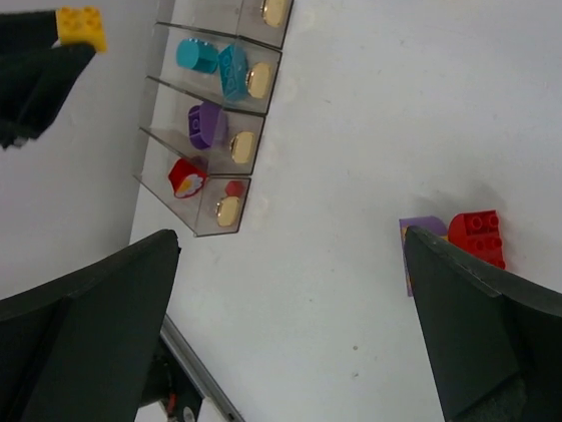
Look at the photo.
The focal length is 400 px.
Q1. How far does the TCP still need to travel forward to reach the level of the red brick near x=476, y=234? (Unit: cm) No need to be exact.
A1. 7

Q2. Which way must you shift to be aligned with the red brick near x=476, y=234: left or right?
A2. right

